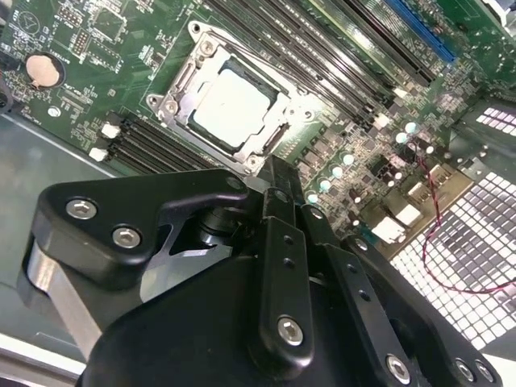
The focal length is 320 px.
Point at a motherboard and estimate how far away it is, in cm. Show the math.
Pixel: (350, 89)
Edge pixels: (31, 122), (456, 122)
Apparent span = 456 - 31 = 425 px
Physical span: about 31.4 cm
Distance = focal length * physical span / apparent span = 320 * 31.4 / 425 = 23.6 cm
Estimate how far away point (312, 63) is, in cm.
21.5
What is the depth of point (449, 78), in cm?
22.6
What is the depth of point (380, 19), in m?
0.206
